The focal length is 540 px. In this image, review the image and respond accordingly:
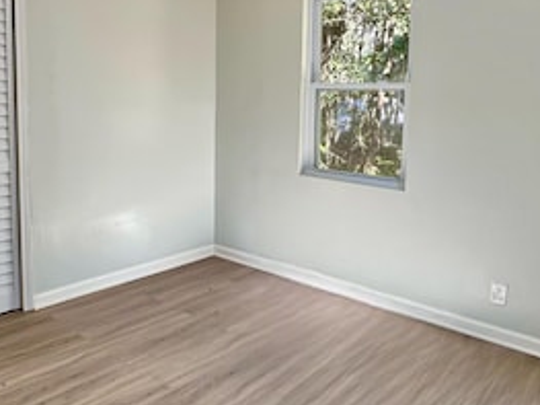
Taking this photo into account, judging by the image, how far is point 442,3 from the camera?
3009 millimetres

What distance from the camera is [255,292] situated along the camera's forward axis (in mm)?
3844

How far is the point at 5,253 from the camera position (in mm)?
3324

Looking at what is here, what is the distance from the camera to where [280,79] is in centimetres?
388

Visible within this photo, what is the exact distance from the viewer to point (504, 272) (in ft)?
10.0

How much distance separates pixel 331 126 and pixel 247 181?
0.86m

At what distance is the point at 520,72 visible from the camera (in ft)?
9.21

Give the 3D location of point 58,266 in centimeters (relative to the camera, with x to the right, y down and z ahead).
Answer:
(-139, 39, 357)

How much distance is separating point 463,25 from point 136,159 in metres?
2.37

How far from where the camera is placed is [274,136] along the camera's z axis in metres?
4.01

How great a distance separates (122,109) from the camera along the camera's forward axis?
3.72 meters

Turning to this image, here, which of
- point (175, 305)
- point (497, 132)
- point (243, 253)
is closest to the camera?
point (497, 132)

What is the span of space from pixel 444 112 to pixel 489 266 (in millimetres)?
911

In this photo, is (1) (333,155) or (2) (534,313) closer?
(2) (534,313)

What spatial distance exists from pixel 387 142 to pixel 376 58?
56 centimetres

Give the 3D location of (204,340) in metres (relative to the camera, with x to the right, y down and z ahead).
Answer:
(-0.38, 0.75, 3.15)

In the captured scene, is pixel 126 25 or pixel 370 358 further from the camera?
pixel 126 25

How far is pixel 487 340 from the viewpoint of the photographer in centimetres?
318

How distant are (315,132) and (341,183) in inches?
17.9

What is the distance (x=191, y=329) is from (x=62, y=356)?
0.72 m

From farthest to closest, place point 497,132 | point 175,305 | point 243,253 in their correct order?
point 243,253, point 175,305, point 497,132

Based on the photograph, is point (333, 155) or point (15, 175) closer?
point (15, 175)

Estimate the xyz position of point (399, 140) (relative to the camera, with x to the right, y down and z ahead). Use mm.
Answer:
(826, -418, 3424)
